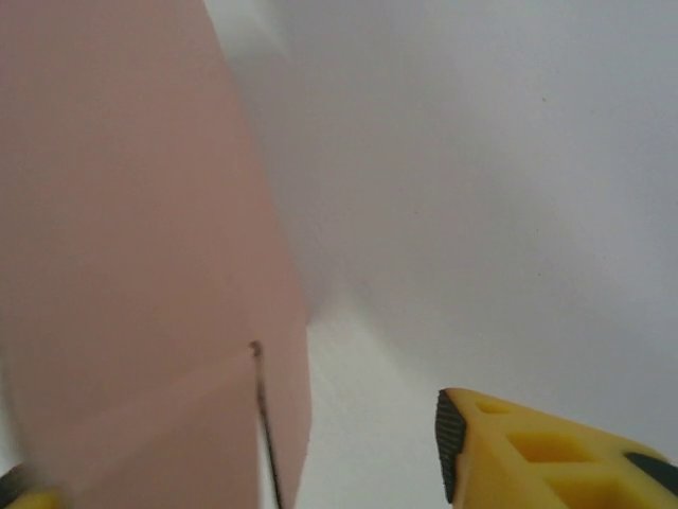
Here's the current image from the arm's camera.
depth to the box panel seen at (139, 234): 7.9 inches.
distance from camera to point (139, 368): 7.7 inches.
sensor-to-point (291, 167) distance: 8.5 inches.
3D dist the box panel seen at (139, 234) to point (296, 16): 5.7 inches.
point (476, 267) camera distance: 8.4 inches.
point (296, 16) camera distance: 8.9 inches.
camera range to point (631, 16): 9.0 inches.
